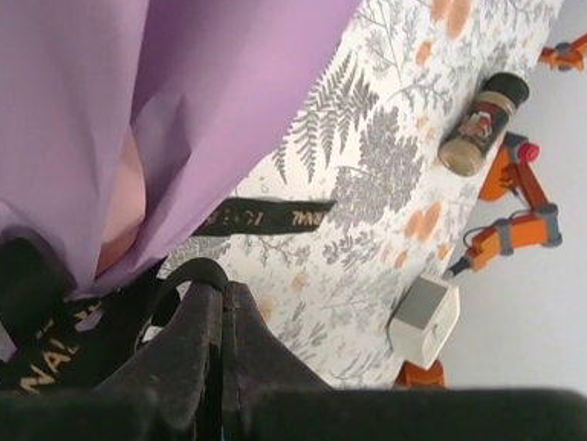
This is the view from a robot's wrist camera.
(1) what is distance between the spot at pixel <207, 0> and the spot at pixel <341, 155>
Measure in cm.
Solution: The spot at pixel <207, 0> and the spot at pixel <341, 155> sit about 25.1 cm from each other.
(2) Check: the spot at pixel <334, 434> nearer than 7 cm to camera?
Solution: Yes
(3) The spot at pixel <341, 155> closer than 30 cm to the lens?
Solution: No
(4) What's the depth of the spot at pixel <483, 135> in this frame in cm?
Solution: The camera's distance to the spot at pixel <483, 135> comes out to 58.0 cm.
